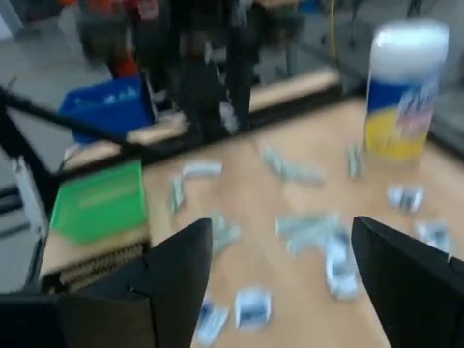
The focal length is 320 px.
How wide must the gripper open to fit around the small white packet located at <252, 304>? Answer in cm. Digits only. 4.6
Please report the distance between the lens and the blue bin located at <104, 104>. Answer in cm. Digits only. 204.3
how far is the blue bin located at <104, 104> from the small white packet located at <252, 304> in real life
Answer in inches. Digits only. 78.7
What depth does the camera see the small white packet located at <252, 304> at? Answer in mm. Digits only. 403
